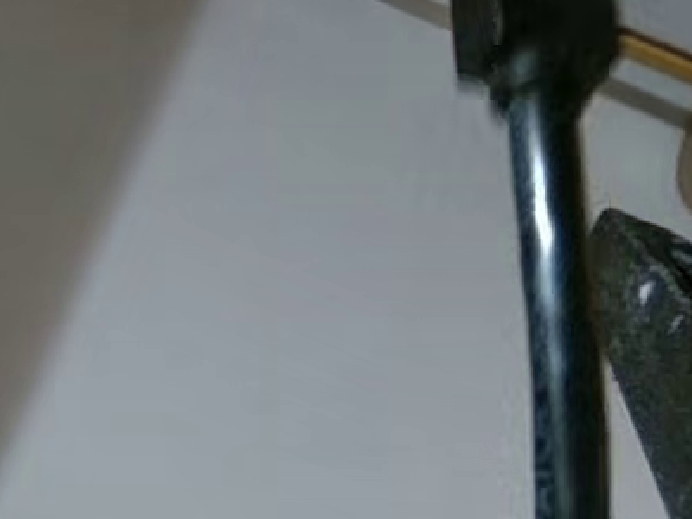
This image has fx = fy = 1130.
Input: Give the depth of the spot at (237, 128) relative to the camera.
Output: 58.0 cm
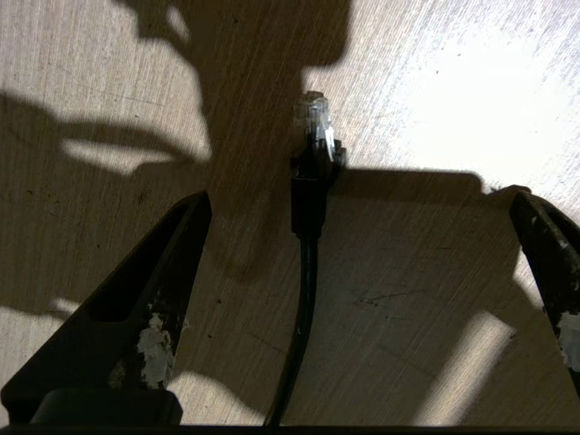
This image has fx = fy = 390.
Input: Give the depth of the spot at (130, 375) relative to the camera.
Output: 7.4 cm
